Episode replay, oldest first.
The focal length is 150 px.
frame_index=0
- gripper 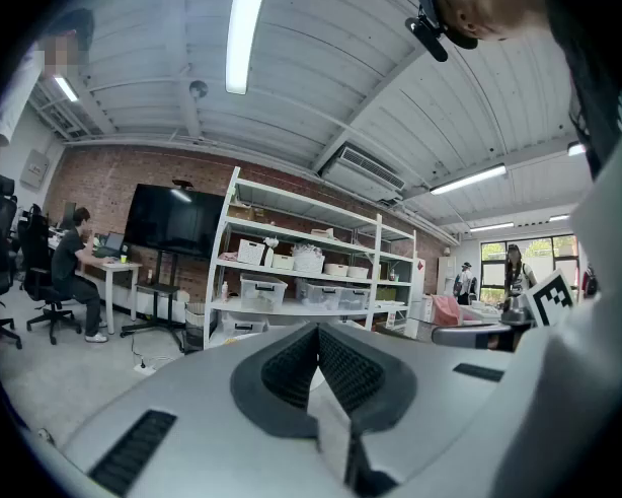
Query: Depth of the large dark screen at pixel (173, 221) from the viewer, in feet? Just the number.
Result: 4.3
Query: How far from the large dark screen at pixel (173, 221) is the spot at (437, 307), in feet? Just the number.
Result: 13.2
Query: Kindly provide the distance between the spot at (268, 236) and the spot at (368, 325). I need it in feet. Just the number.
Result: 6.1
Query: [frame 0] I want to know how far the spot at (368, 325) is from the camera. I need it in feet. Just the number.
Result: 6.4
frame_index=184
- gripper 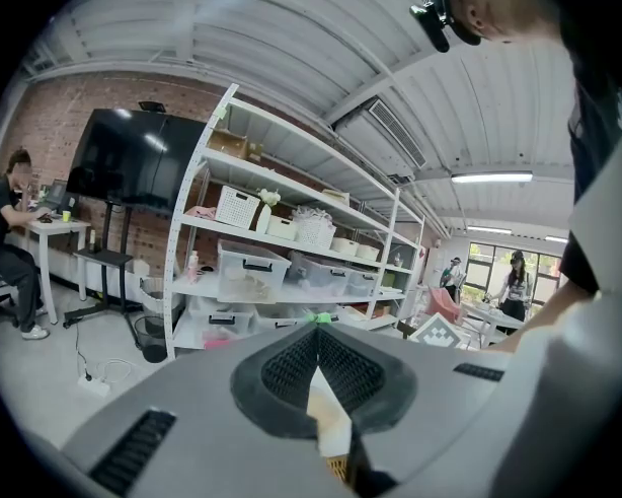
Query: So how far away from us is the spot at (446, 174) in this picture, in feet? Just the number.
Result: 6.5
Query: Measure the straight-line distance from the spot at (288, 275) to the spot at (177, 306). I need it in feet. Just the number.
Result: 3.7
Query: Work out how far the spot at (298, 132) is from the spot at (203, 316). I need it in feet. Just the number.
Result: 4.7
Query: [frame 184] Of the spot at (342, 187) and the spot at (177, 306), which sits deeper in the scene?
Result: spot at (342, 187)
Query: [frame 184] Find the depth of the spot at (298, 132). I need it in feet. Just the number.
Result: 3.2
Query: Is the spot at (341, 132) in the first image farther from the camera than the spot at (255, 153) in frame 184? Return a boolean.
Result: True
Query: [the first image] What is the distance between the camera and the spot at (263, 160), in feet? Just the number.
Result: 6.8
